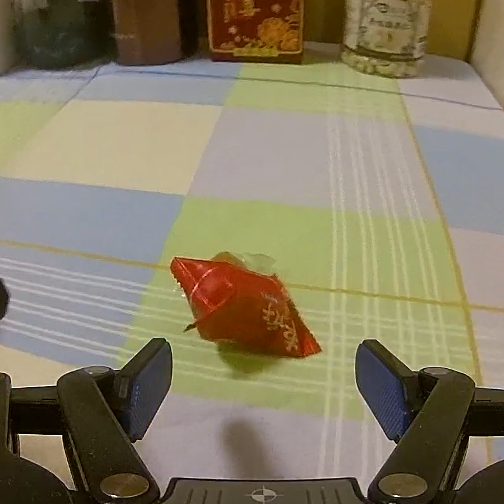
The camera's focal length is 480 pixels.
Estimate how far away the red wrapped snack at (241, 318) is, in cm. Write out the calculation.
True size ≈ 3.5 cm
Opposite edges: (234, 346), (255, 271)
Apparent size = sqrt((255 - 234)^2 + (346 - 271)^2) = 78 px
Distance from the camera = focal length * true size / apparent size = 480 * 3.5 / 78 = 21.5 cm
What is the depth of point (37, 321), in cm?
23.0
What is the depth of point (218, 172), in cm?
34.2
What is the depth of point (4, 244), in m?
0.28
